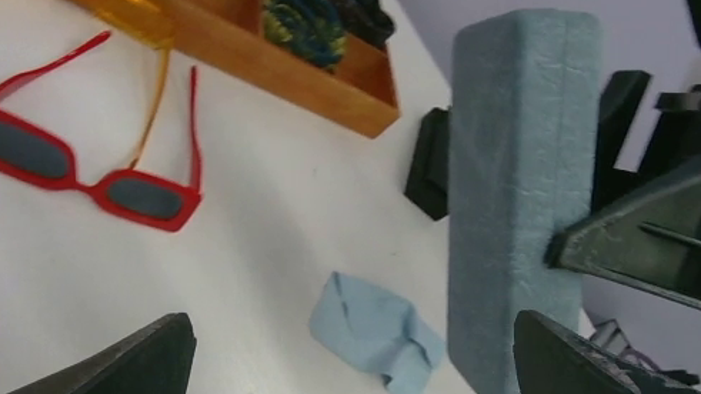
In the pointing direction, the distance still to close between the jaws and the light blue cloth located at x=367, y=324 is 18.0 cm.
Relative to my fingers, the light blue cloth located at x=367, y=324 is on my right.
